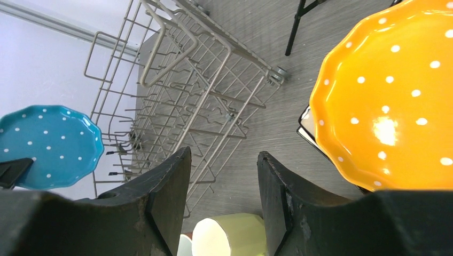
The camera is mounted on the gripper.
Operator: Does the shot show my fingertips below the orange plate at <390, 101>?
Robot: yes
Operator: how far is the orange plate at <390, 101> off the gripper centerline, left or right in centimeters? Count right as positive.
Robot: +17.0
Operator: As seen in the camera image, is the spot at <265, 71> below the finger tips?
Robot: no
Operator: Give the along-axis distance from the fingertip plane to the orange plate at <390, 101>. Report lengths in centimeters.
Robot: 9.0
